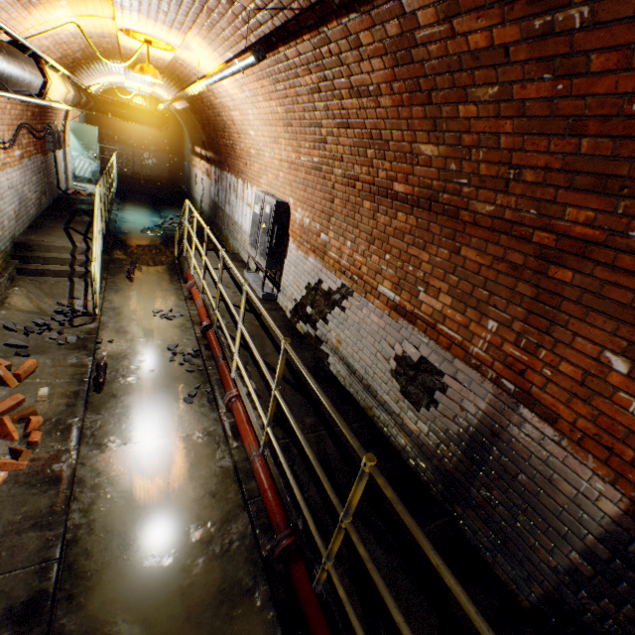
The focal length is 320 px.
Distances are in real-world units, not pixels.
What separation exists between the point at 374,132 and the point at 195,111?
945 centimetres

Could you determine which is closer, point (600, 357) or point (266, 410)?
point (600, 357)

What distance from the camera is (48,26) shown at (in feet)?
14.7

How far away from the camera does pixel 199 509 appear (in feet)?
11.4

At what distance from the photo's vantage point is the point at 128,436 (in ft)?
13.4

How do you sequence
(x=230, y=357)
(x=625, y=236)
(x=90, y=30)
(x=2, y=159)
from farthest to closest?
(x=2, y=159), (x=90, y=30), (x=230, y=357), (x=625, y=236)

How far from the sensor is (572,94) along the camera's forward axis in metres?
1.55

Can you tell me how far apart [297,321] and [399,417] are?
2703 mm

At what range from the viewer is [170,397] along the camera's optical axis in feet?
15.9

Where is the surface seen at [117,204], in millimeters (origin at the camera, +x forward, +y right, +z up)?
(14383, -9057, 5101)

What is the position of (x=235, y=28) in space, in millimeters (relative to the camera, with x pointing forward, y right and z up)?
(3514, -906, 3201)

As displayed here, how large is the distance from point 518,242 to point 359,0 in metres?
1.92

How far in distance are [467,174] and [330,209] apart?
7.79 feet

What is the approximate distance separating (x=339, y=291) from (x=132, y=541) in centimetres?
355

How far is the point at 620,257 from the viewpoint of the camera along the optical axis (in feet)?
5.66

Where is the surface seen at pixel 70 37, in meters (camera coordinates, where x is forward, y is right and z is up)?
(5.29, -4.11, 4.67)

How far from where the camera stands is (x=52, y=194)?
921 cm

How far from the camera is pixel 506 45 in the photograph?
163 cm

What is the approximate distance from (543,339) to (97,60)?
34.7ft

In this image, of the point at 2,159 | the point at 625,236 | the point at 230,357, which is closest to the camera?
the point at 625,236

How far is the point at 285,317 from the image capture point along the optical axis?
19.6 feet

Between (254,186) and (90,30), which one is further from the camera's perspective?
(254,186)

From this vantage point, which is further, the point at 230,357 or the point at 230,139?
the point at 230,139
